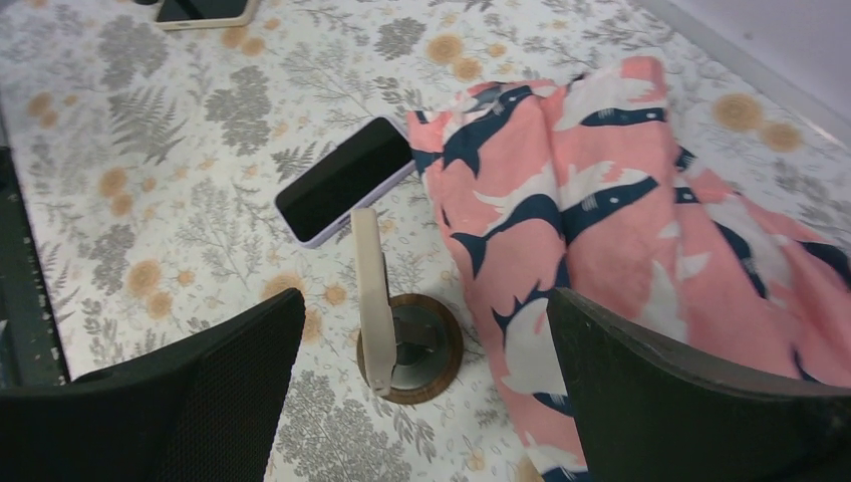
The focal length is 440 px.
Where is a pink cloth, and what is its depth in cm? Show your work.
Location: (577, 203)
Edge pixels: (468, 305), (752, 203)
Apparent span = √((752 − 468)² + (305 − 203)²) = 302 px
Physical span ≈ 22.5 cm
Depth = focal length × physical span / apparent span = 440 × 22.5 / 302 = 32.8 cm
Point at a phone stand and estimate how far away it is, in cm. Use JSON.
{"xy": [408, 338], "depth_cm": 34.2}
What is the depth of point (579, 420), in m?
0.123
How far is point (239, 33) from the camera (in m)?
0.560
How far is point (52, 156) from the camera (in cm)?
56.1
